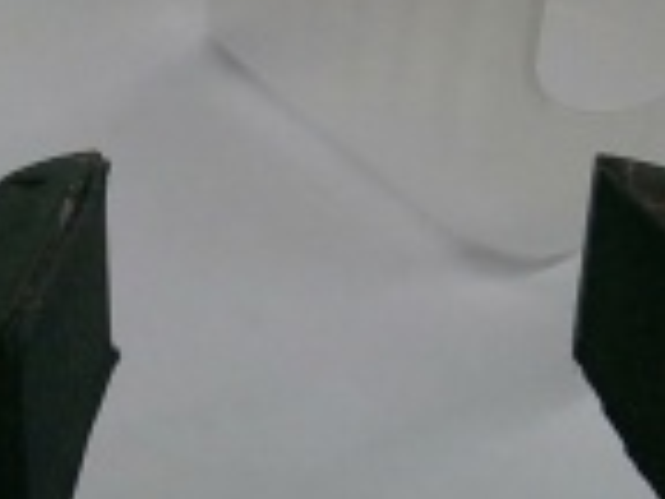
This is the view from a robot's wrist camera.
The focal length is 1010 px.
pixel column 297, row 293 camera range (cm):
22.7
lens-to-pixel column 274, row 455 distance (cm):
19.7
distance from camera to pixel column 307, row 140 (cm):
26.5
